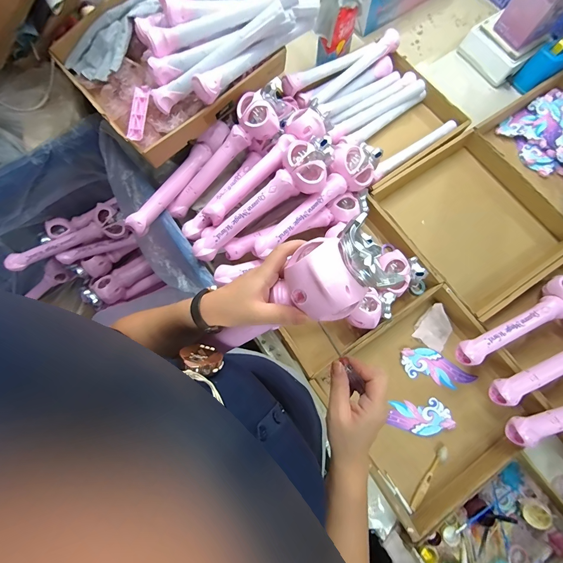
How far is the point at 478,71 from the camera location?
870 millimetres

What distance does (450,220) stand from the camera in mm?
734

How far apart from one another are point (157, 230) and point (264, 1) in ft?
1.642

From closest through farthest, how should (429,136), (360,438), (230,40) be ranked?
(360,438)
(230,40)
(429,136)

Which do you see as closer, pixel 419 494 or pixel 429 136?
pixel 419 494

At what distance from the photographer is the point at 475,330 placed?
0.645 m

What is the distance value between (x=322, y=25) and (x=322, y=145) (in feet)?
1.348

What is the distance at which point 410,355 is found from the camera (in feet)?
2.211

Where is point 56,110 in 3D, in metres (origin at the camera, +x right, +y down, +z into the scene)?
(-0.564, -0.428, 0.728)

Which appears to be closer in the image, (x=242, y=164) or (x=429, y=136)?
(x=242, y=164)

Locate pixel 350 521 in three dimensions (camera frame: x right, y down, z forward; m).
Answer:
(0.077, 0.268, 0.324)

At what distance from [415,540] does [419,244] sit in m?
0.623

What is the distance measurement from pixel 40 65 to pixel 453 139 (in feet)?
3.349

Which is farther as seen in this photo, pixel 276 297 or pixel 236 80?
pixel 236 80

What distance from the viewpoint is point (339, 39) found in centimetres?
78.4

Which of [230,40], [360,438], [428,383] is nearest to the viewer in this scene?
[360,438]

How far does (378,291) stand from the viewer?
0.656 meters

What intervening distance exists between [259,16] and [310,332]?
64.3cm

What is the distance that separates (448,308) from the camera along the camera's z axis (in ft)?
2.262

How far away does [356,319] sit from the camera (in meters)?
0.641

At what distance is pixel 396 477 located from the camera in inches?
24.45

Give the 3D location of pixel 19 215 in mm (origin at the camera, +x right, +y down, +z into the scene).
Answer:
(-728, -185, 808)

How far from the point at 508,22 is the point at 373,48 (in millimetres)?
350
